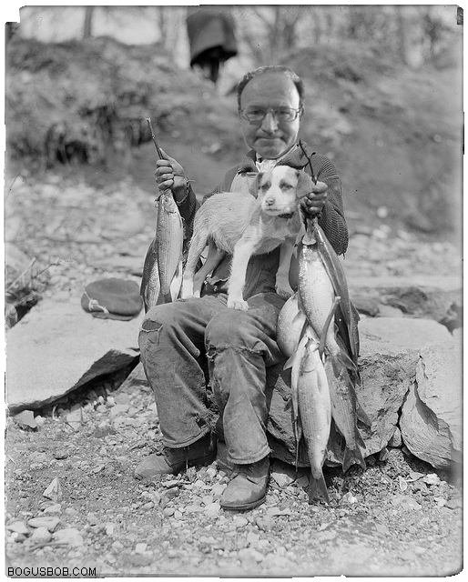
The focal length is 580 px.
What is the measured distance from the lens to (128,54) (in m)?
9.91

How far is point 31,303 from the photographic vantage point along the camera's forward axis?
16.9ft

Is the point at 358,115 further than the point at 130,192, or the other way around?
the point at 358,115

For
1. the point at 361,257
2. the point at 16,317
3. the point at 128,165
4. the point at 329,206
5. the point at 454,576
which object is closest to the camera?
the point at 454,576

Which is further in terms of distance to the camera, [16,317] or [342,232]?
[16,317]

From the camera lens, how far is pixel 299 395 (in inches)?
103

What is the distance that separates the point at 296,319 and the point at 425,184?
802cm

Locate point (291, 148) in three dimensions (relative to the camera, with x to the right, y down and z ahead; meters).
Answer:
(0.32, -0.79, 3.19)

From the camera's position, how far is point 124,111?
9.36 metres

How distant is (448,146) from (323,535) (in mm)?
9329

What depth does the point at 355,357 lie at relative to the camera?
9.23ft

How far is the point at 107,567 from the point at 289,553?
0.77 metres

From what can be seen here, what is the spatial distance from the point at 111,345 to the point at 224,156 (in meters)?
6.09

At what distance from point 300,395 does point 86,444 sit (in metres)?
1.64

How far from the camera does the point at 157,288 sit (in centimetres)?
327

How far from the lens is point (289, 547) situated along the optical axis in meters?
2.51

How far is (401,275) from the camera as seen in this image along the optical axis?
7.39 m

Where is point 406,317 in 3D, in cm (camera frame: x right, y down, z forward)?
(148, 23, 494)

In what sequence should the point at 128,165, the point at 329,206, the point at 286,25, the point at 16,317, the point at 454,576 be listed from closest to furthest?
the point at 454,576 < the point at 329,206 < the point at 16,317 < the point at 128,165 < the point at 286,25

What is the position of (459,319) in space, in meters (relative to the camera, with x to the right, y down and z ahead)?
(2.08, 0.26, 5.33)

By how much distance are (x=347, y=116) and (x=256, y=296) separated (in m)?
8.10

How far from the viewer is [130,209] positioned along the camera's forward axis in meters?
8.09

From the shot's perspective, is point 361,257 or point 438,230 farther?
point 438,230
